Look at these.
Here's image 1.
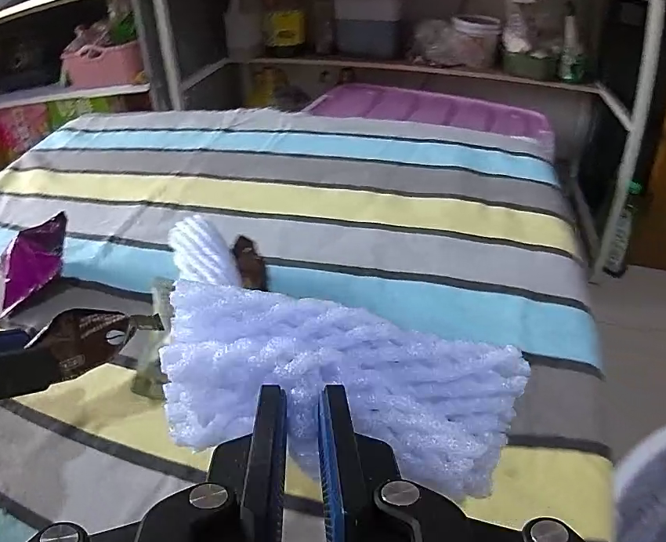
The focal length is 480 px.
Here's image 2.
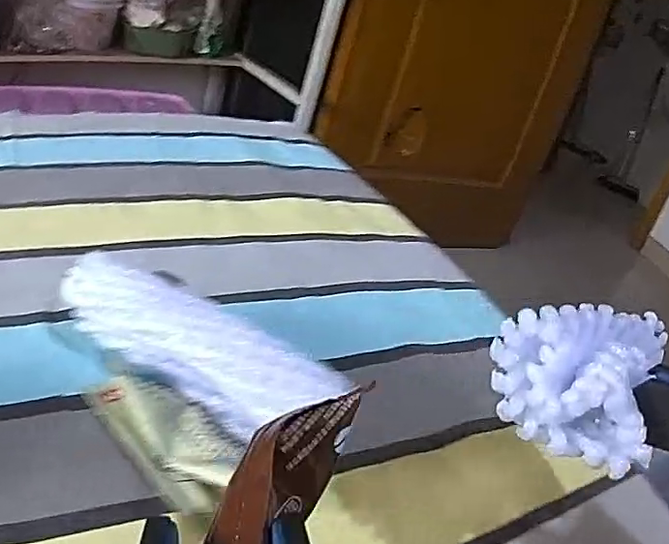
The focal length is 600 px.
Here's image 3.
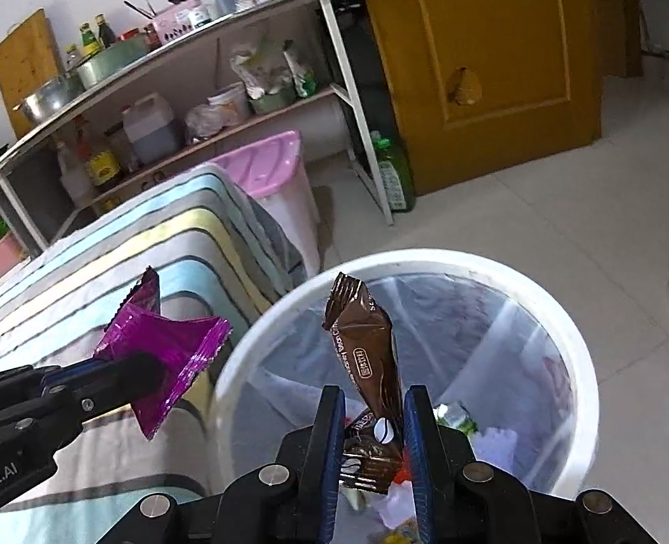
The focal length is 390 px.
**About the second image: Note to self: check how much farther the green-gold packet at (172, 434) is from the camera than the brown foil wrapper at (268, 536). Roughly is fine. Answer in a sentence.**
Seen from the camera, the green-gold packet at (172, 434) lies further off than the brown foil wrapper at (268, 536) by about 8 cm.

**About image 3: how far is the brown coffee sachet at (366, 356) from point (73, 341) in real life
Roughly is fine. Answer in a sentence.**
A string stretched from point (73, 341) to the brown coffee sachet at (366, 356) would measure 29 cm.

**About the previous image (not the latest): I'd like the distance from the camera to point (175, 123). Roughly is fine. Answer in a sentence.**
The scene depth at point (175, 123) is 45 cm.

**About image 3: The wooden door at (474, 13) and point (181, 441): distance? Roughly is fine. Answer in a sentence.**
The Euclidean distance from the wooden door at (474, 13) to point (181, 441) measures 120 cm.

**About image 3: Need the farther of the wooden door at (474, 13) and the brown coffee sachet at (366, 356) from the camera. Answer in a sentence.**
Depth comparison of the wooden door at (474, 13) and the brown coffee sachet at (366, 356): the farther is the wooden door.

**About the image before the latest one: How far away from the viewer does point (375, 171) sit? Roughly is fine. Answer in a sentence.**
The estimated depth of point (375, 171) from the camera is 137 cm.

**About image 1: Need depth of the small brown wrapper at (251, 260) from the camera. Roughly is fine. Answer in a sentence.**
From where the picture was taken, the small brown wrapper at (251, 260) is about 28 cm away.

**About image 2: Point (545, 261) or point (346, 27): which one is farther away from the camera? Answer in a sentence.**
Of point (545, 261) and point (346, 27), the one farther from the camera is point (545, 261).

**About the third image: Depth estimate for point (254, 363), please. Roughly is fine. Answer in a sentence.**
The estimated depth of point (254, 363) from the camera is 28 cm.

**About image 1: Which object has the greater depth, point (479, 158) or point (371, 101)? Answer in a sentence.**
Between point (479, 158) and point (371, 101), the object deeper in the scene is point (371, 101).

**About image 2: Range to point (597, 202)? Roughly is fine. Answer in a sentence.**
The distance from the camera to point (597, 202) is 292 cm.

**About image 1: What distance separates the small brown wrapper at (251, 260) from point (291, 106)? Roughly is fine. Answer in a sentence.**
The straight-line distance between the small brown wrapper at (251, 260) and point (291, 106) is 108 cm.

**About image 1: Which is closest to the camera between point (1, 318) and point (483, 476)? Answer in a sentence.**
When point (1, 318) and point (483, 476) are compared by distance to the camera, the closer is point (483, 476).

